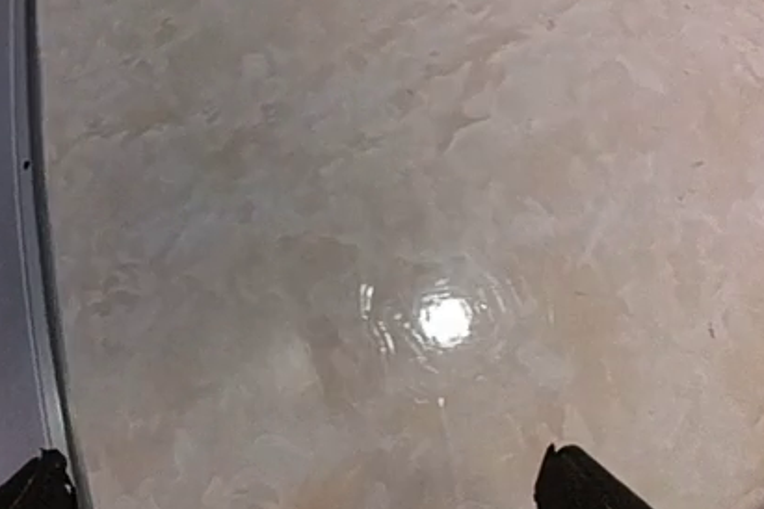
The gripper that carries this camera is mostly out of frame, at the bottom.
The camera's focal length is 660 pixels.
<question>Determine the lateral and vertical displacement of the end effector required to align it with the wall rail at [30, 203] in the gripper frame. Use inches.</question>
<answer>In the tool frame, pointing the fingers straight at the wall rail at [30, 203] calls for a shift of 5.7in to the left and 3.2in down.</answer>
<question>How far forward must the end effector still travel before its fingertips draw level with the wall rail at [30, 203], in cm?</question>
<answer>For the fingertips to be even with the wall rail at [30, 203], the arm must advance 23.6cm.</answer>
